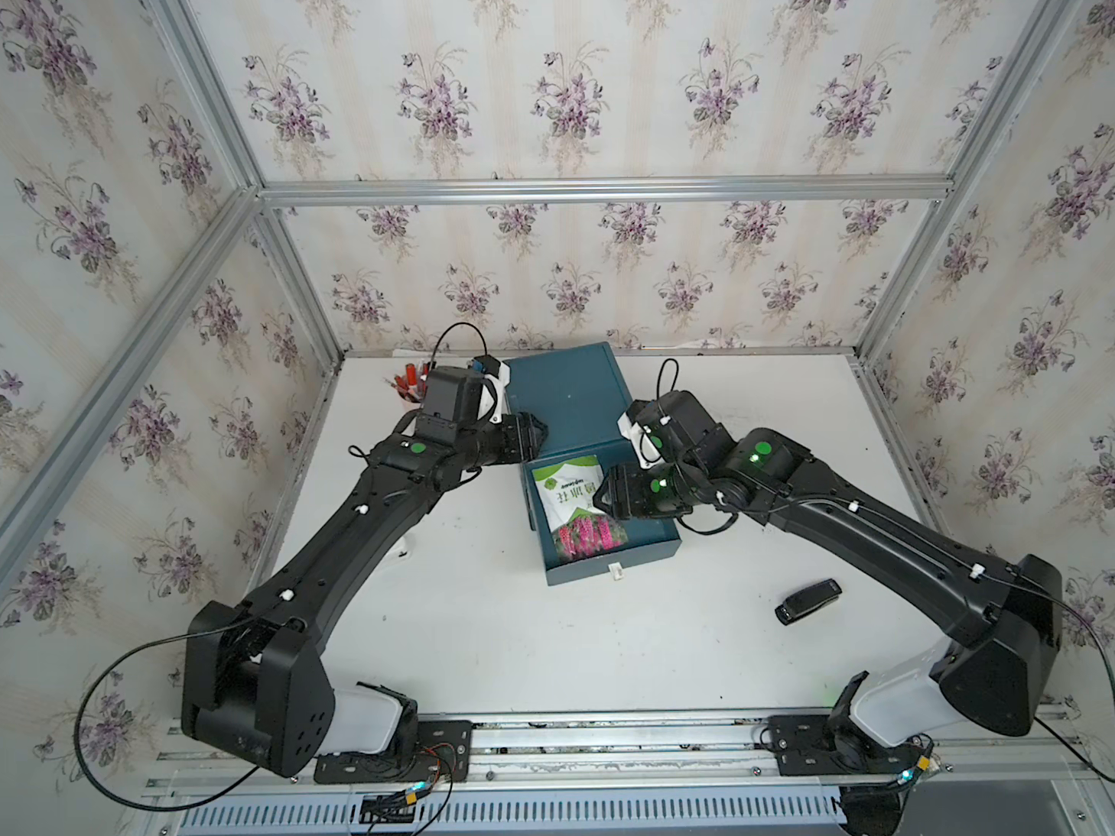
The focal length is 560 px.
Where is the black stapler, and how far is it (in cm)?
(818, 595), 83.7 cm
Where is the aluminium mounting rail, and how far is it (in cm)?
(822, 750), 74.0 cm
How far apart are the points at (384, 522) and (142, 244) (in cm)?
54.9
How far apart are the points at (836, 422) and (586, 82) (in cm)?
77.4
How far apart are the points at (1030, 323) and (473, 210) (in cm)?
92.5
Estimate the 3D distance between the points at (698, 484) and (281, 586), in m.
0.383
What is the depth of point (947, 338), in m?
1.019
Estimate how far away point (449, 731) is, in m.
0.755
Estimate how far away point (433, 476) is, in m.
0.571
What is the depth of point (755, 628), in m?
0.857
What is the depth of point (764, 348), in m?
1.262
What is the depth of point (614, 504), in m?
0.669
